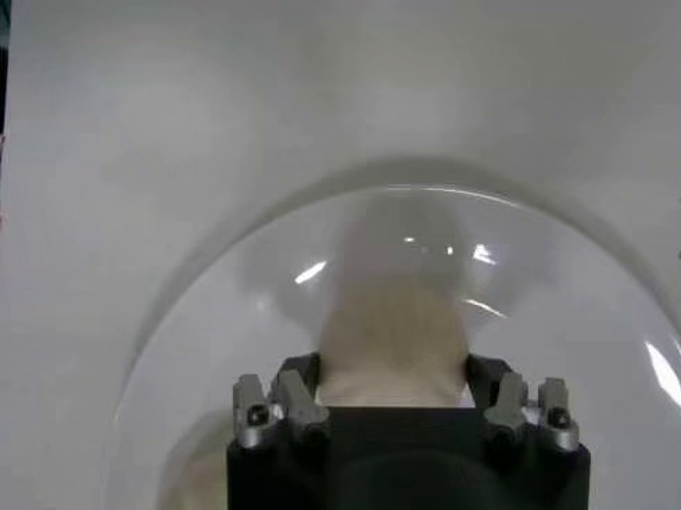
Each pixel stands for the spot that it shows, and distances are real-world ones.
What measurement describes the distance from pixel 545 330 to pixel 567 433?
11.4 centimetres

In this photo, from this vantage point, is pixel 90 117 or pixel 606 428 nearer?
pixel 606 428

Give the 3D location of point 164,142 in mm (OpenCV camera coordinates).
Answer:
(-102, -66, 271)

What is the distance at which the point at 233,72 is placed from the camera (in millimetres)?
272

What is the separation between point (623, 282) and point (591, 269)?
1.9 cm

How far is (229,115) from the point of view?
10.66 inches

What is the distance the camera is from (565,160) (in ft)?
0.859

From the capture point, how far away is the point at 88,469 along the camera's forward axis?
258 mm

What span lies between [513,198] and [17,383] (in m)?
0.300

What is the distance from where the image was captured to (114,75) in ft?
0.902

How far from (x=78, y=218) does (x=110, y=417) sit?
0.375 ft

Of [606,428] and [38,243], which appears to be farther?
[38,243]

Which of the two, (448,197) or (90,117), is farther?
(90,117)

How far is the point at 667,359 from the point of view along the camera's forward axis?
9.42 inches

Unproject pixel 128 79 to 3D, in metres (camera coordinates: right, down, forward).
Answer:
(-0.124, -0.103, 0.274)

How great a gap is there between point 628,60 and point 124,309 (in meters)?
0.334

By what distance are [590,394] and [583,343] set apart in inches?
1.17

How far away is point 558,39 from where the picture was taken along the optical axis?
266 millimetres

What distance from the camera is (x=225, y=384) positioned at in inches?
9.80

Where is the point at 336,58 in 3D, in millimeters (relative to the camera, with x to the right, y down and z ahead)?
(-2, -117, 271)

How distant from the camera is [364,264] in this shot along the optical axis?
24.8cm
